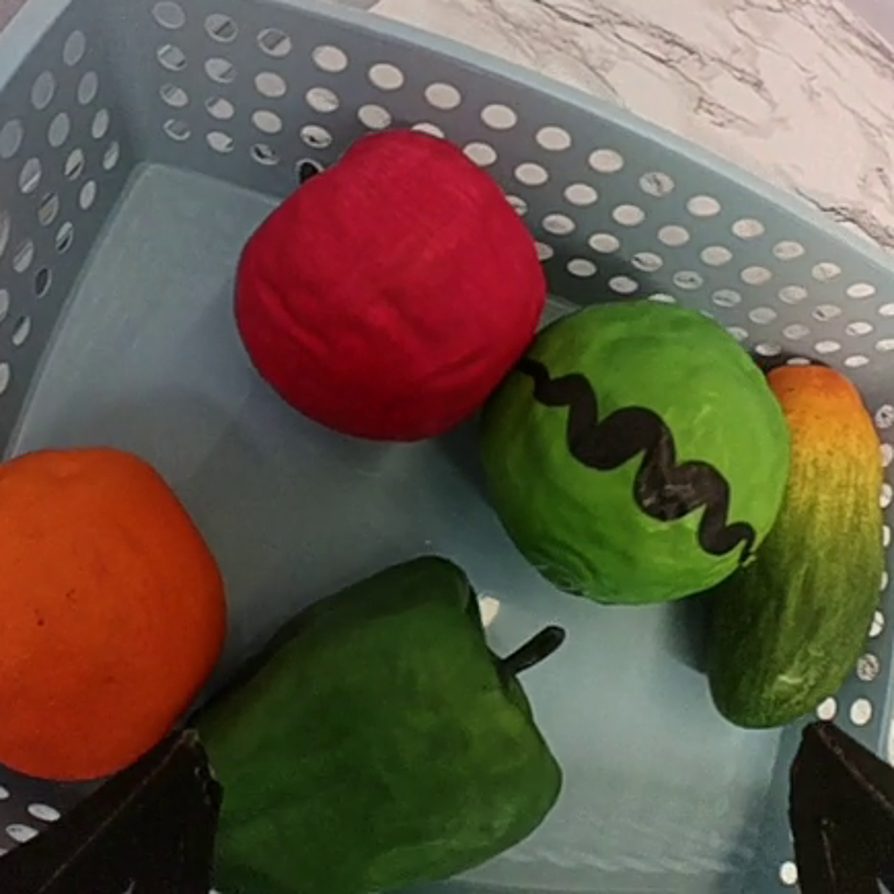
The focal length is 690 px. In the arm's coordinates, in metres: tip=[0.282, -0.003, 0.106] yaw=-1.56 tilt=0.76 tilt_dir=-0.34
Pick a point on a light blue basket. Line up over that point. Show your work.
Light blue basket: pixel (157, 97)
Going straight down, the gripper lands at: (447, 734)
Offset right in the image ≈ -0.082 m
Offset up in the image ≈ 0.161 m
Image right, in the arm's axes = (cos(yaw), sin(yaw)) = (cos(-1.56), sin(-1.56)) = (0.011, -1.000)
Image up, in the arm's axes = (-sin(yaw), cos(yaw)) = (1.000, 0.011)
Move = offset right × image right + offset up × image up = -0.082 × (0.011, -1.000) + 0.161 × (1.000, 0.011) = (0.160, 0.084) m
Goal = tip + move = (0.282, -0.003) + (0.160, 0.084) = (0.442, 0.081) m
Distance to move = √(0.160² + 0.084²) = 0.181 m
Lined up already (within 0.02 m)? 0.181 ≥ 0.02, so no
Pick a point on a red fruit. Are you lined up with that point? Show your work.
Red fruit: pixel (389, 286)
Going straight down, the gripper lands at: (447, 734)
Offset right in the image ≈ -0.014 m
Offset up in the image ≈ 0.089 m
Image right, in the arm's axes = (cos(yaw), sin(yaw)) = (cos(-1.56), sin(-1.56)) = (0.011, -1.000)
Image up, in the arm's axes = (-sin(yaw), cos(yaw)) = (1.000, 0.011)
Move = offset right × image right + offset up × image up = -0.014 × (0.011, -1.000) + 0.089 × (1.000, 0.011) = (0.089, 0.015) m
Goal = tip + move = (0.282, -0.003) + (0.089, 0.015) = (0.371, 0.012) m
Distance to move = √(0.089² + 0.015²) = 0.090 m
Lined up (within 0.02 m)? 0.090 ≥ 0.02, so no
